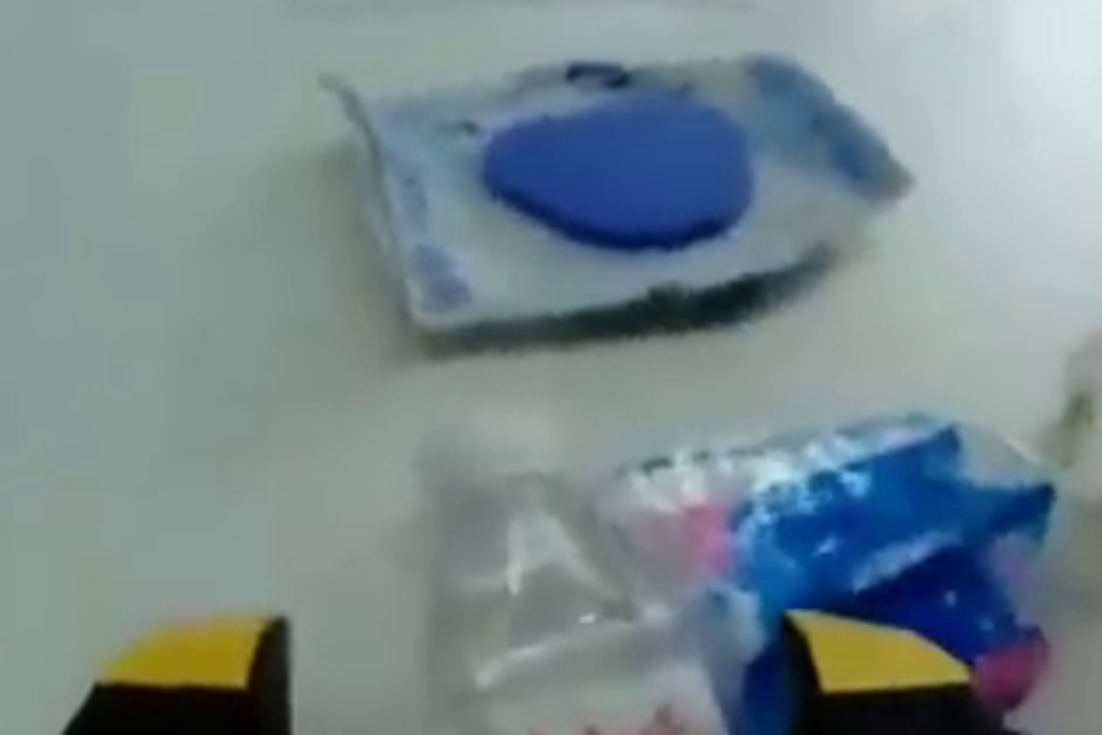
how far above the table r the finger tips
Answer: 4.9 centimetres
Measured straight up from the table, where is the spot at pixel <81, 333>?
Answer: 0.0 centimetres
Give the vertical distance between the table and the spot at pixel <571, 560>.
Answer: 4.3 centimetres
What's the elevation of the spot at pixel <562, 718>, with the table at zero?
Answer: 5.1 centimetres
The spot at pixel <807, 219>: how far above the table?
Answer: 1.7 centimetres
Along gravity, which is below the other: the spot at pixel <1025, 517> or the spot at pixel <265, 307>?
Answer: the spot at pixel <265, 307>
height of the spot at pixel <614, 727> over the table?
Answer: 5.3 centimetres
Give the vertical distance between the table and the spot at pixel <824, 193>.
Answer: 1.9 centimetres
